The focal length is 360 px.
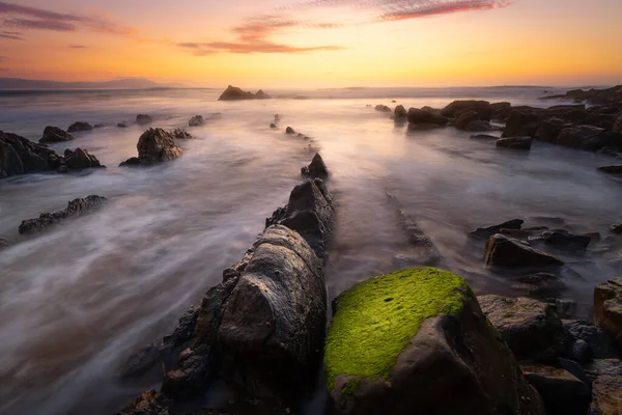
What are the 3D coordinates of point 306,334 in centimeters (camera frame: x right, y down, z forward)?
(-4, 116, 331)

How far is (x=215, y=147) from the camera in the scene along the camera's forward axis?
19000 mm

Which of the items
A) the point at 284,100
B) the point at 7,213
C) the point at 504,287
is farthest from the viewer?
the point at 284,100

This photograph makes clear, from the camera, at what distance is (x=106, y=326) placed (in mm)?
4688

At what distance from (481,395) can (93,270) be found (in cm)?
616

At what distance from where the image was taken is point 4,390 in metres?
3.72

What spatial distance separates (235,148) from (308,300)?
53.3ft

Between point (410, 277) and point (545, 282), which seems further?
point (545, 282)

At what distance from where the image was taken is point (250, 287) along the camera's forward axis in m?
3.28

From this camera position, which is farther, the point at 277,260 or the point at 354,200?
the point at 354,200

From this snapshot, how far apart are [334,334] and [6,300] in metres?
5.15

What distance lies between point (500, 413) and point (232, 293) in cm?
233

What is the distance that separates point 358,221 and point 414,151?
11.2m

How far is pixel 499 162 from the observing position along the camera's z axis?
1539 cm

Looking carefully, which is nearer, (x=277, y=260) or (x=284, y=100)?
(x=277, y=260)

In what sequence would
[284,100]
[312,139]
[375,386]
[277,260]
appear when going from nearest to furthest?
[375,386] < [277,260] < [312,139] < [284,100]

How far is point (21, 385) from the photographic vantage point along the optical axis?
3.79 metres

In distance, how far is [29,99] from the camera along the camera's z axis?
67000 mm

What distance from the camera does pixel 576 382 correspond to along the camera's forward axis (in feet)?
9.71

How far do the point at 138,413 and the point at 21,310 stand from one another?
3375mm

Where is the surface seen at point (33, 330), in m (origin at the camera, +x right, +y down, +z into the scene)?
(-3.58, 1.59, 4.68)

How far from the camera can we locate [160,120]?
112 ft

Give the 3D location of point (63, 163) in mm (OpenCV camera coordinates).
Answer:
(-9078, -1618, 13281)
